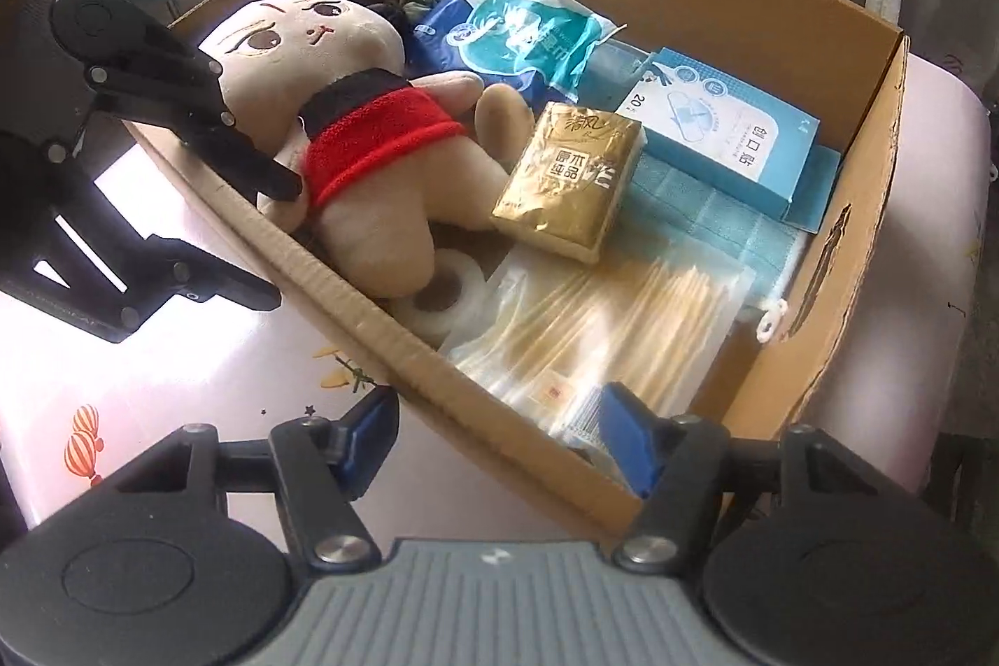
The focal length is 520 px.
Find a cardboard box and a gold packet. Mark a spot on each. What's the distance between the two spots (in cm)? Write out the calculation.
Cardboard box: pixel (782, 33), depth ≈ 24.7 cm
Gold packet: pixel (560, 198), depth ≈ 24.0 cm
Gap in the image plane ≈ 17.1 cm
Depth gap = 24.7 − 24.0 = 0.7 cm
Straight-line distance = √(gap in the image plane² + depth gap²) = √(17.1² + 0.7²) = 17.1 cm
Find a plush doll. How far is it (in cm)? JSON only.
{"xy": [312, 81], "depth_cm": 24.8}
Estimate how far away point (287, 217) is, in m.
0.23
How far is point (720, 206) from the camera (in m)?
0.26
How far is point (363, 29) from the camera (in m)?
0.26
